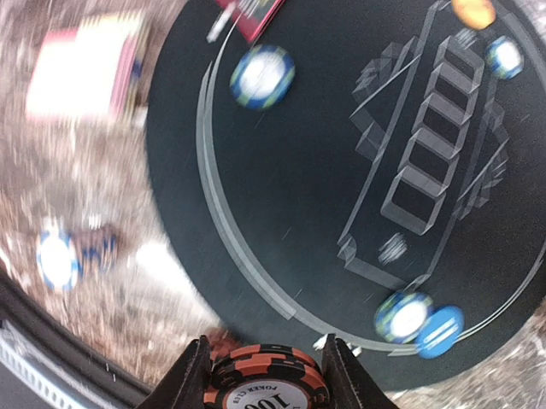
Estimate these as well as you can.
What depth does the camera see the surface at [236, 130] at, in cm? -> Looks like 21.1 cm.
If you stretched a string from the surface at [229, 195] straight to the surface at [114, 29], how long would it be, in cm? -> Looks like 17.0 cm.
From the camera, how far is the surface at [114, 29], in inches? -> Approximately 7.3 in.
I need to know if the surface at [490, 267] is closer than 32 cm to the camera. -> Yes
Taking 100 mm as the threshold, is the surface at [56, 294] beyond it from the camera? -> Yes
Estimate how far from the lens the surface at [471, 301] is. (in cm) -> About 22.2 cm.
